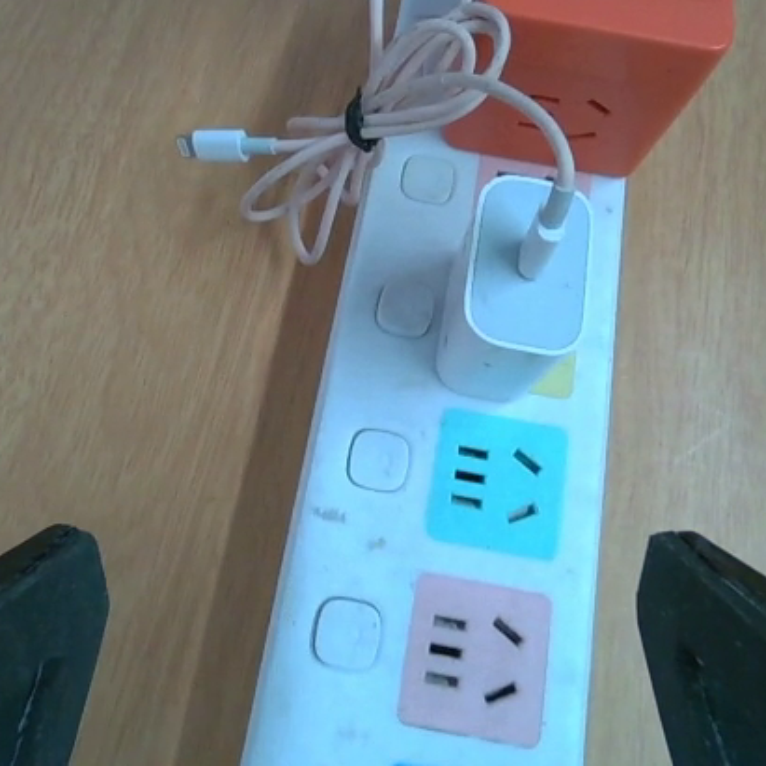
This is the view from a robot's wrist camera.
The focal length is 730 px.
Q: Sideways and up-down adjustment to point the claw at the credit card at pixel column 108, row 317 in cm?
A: no credit card visible
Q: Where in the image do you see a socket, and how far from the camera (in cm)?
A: column 384, row 617, 17.4cm
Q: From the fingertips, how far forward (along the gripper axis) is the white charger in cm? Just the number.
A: 7.2
